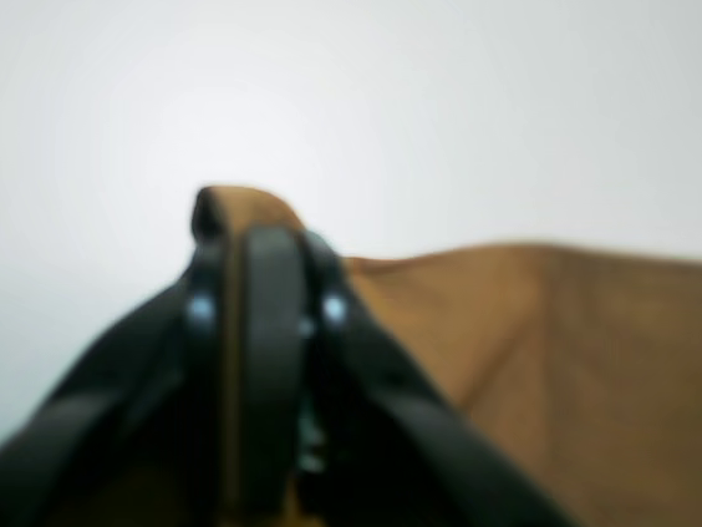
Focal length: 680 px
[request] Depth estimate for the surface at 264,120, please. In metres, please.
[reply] 0.168 m.
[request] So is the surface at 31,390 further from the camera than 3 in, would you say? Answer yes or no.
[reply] Yes.
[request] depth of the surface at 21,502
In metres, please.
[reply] 0.058 m.
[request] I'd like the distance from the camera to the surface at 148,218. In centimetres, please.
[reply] 15.5 cm.
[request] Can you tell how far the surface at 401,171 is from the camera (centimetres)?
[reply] 17.0 cm.
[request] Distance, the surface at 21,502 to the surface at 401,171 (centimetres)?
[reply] 12.7 cm.
